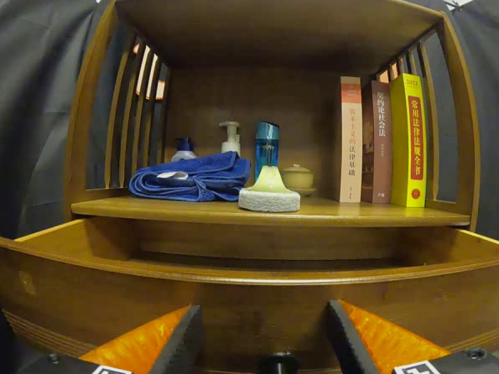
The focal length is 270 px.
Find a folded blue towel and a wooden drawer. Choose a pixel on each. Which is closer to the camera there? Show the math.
Folded blue towel: pixel (193, 178), depth ≈ 41.1 cm
Wooden drawer: pixel (262, 300), depth ≈ 15.2 cm
Compare the depths: 15.2 < 41.1
Closer: wooden drawer
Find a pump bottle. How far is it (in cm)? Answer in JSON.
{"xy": [230, 137], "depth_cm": 64.3}
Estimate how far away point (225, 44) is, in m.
0.529
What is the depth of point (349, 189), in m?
0.504
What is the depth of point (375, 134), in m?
0.498
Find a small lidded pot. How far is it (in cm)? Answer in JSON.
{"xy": [297, 178], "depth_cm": 59.4}
